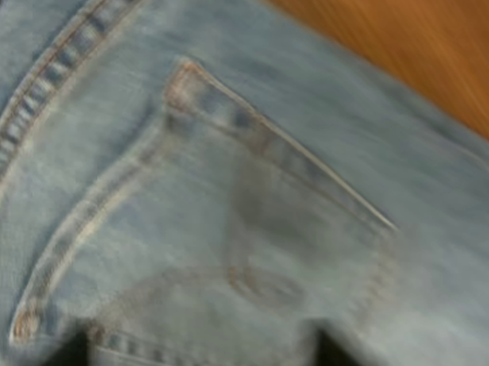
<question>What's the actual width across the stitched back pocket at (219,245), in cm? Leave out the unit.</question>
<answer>14.1</answer>
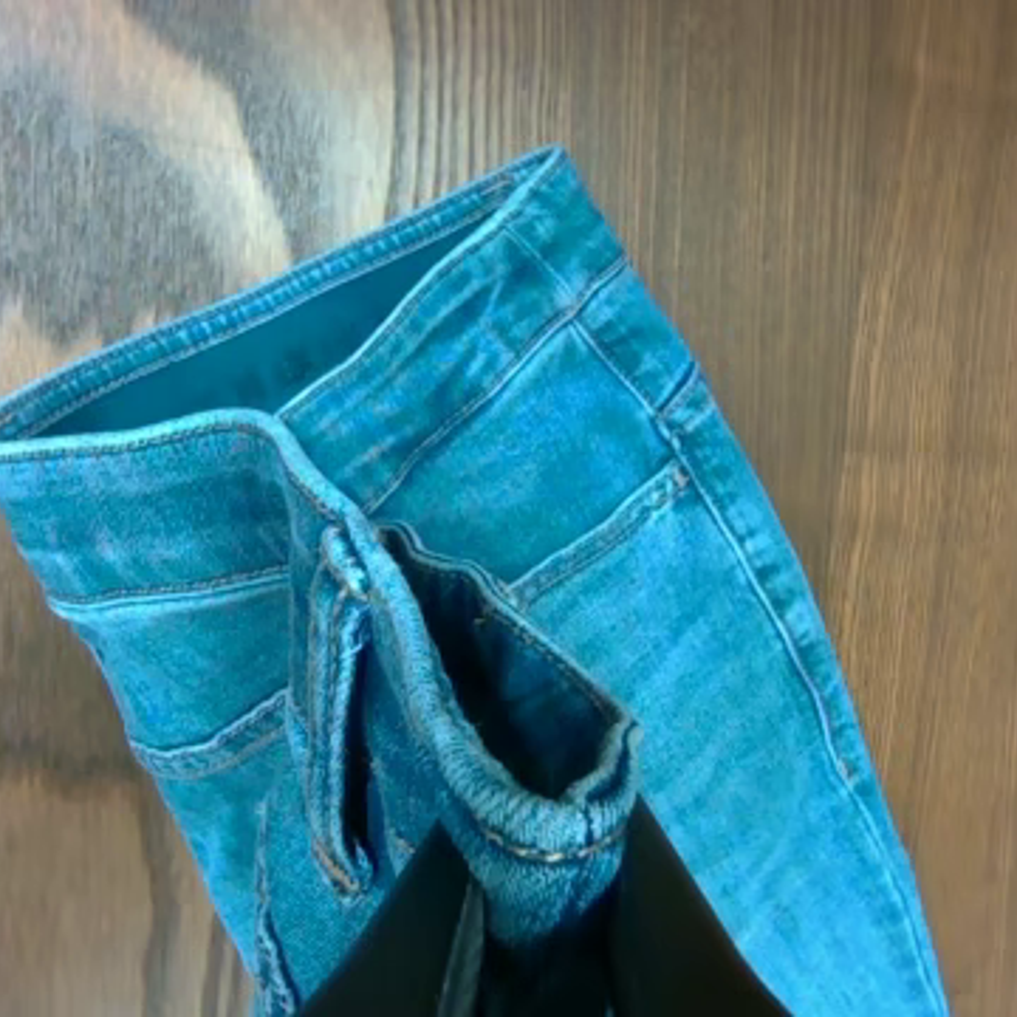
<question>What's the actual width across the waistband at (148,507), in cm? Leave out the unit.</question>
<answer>6.8</answer>
